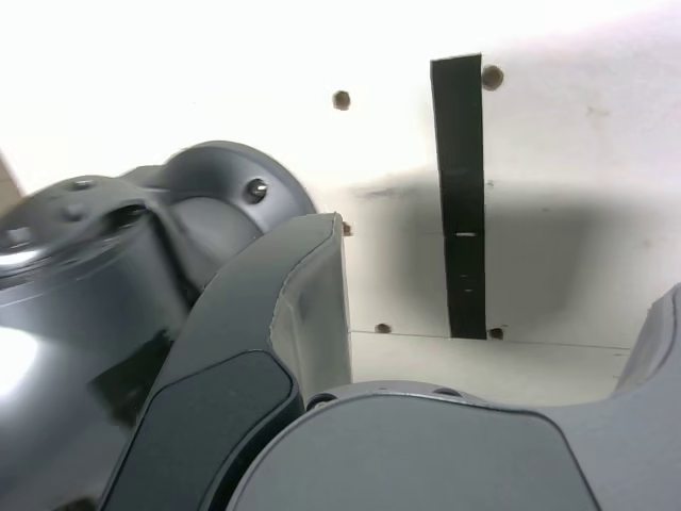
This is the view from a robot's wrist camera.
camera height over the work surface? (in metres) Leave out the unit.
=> 0.191
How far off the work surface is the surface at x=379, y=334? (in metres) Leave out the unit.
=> 0.000
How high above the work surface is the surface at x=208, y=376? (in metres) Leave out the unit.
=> 0.151
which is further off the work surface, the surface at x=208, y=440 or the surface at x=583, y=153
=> surface at x=208, y=440
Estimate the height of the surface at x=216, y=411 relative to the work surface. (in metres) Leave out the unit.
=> 0.156
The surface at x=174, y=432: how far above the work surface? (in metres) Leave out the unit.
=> 0.161
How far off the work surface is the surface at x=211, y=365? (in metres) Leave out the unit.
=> 0.148
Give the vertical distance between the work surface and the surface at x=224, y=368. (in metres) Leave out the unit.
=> 0.149
